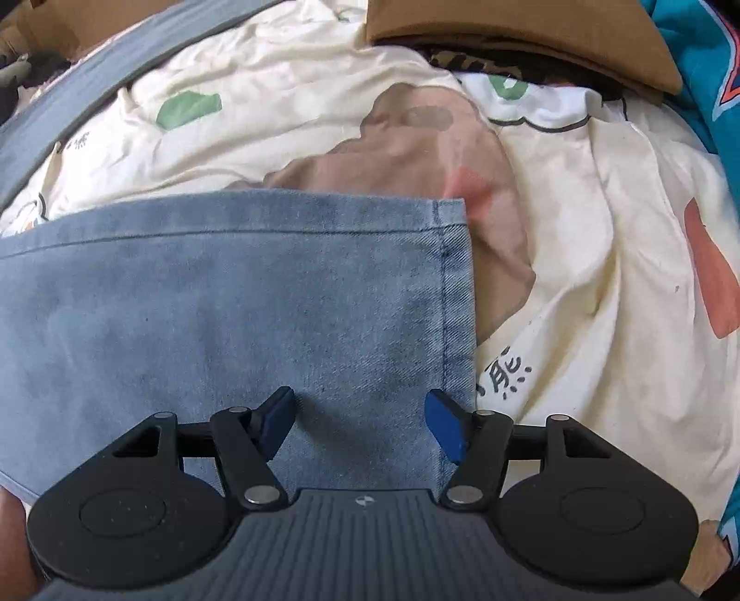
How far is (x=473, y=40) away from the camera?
0.183 meters

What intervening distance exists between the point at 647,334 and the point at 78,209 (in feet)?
1.393

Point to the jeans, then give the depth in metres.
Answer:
[231,301], 0.177 metres

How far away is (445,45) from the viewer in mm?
194

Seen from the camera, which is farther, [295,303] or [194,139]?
[194,139]

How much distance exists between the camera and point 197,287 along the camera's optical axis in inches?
7.05

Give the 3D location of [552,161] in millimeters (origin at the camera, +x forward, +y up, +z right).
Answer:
(188, 103, 122)

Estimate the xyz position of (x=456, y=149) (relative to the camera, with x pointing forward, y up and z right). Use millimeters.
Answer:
(191, 103, 56)

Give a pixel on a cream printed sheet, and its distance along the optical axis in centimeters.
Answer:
(577, 277), 15.3 centimeters

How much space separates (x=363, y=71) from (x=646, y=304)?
245 mm

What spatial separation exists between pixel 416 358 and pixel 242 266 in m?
0.103

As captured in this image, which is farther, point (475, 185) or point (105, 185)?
point (105, 185)

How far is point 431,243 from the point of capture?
173 mm

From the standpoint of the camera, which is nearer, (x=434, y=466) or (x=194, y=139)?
(x=434, y=466)

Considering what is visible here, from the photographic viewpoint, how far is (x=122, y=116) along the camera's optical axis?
0.801 feet

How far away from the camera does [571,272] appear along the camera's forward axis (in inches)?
6.46

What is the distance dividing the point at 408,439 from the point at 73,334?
9.18 inches

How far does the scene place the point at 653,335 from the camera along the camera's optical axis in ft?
0.498

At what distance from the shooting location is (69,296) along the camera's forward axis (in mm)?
187
